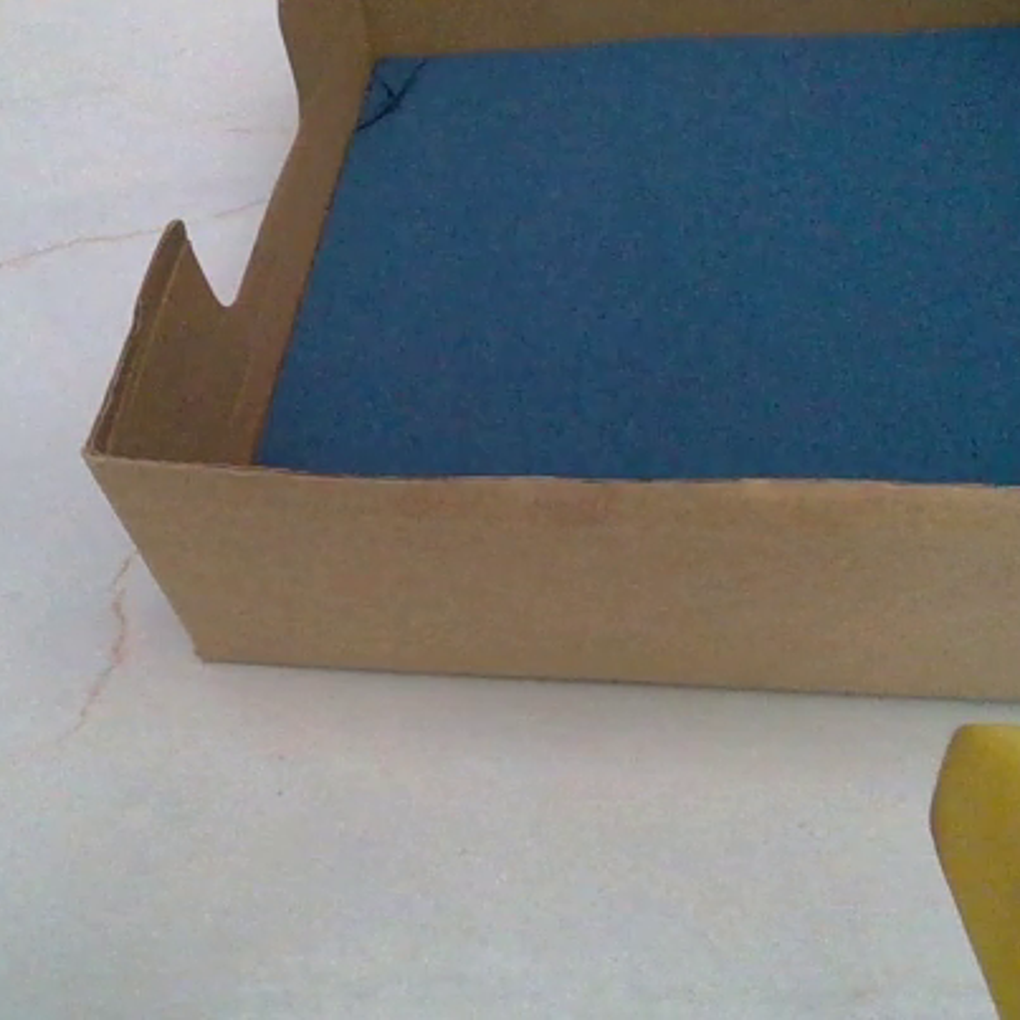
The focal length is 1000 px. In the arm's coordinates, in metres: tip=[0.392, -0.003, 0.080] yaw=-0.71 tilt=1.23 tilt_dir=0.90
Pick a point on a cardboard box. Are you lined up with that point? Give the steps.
Cardboard box: pixel (866, 588)
Spot straight below the gripper: (486, 982)
Gap right in the image ≈ 0.056 m
Gap up in the image ≈ 0.036 m
Image right, in the arm's axes = (cos(yaw), sin(yaw)) = (cos(-0.71), sin(-0.71)) = (0.758, -0.652)
Image up, in the arm's axes = (-sin(yaw), cos(yaw)) = (0.652, 0.758)
Move = gap right × image right + gap up × image up = 0.056 × (0.758, -0.652) + 0.036 × (0.652, 0.758) = (0.066, -0.009) m
Goal = tip + move = (0.392, -0.003) + (0.066, -0.009) = (0.458, -0.012) m
Distance to move = √(0.066² + (-0.009)²) = 0.067 m
Lined up (within 0.02 m)? 0.067 ≥ 0.02, so no
